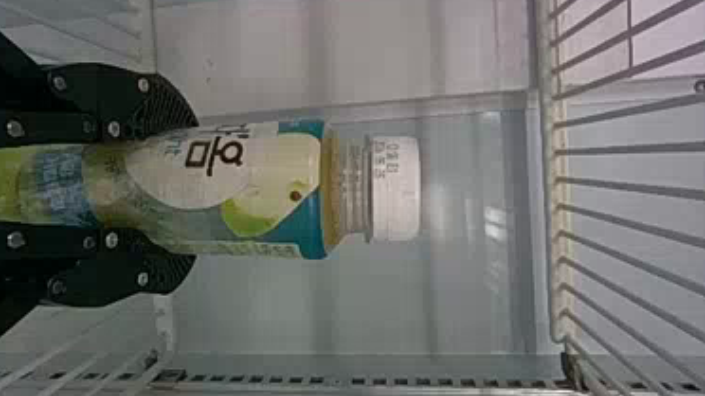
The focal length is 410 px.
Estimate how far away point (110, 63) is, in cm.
29.8
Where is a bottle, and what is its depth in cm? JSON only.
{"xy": [264, 188], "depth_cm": 13.8}
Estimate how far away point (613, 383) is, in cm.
21.4
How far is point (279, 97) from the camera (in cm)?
29.8
